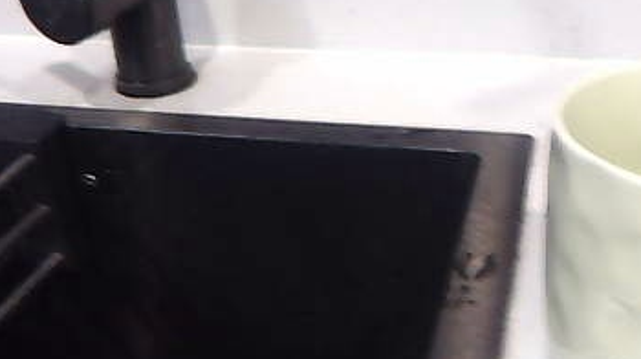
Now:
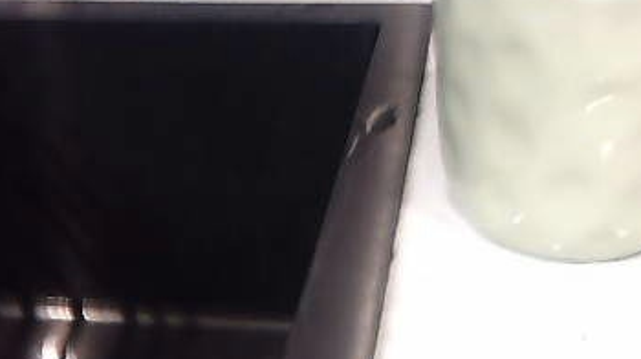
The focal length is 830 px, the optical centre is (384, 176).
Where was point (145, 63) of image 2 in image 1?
[249, 180]
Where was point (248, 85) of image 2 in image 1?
[345, 206]
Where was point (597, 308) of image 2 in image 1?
out of view
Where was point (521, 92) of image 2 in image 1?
[635, 279]
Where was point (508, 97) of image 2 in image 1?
[621, 283]
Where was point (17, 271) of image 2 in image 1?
out of view
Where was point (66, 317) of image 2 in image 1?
out of view
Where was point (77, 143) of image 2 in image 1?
[178, 250]
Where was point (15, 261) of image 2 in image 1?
[109, 356]
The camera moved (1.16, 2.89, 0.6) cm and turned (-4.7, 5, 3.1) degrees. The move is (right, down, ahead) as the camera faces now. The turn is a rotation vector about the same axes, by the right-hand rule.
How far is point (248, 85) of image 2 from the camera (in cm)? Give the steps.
Match in image 1: (345, 206)
Lens distortion: small
Without the rotation = (345, 206) rotated by (4.7, -5, -3.1) degrees = (272, 142)
Shift in y = 142 - 85 = 57 px
Pixels from centre = 142 - 176 = -34 px
Depth = (focal length * move down - pixels from centre * move ahead) / shift = (830 * 2.89 - (-34) * 0.6) / 57 = (2398.7 - (-20.4)) / 57 = 2419.1 / 57 = 42.4 cm
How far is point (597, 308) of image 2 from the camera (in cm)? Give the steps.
Match in image 1: out of view, so can't triangulate
Depth ≈ 24.2 cm
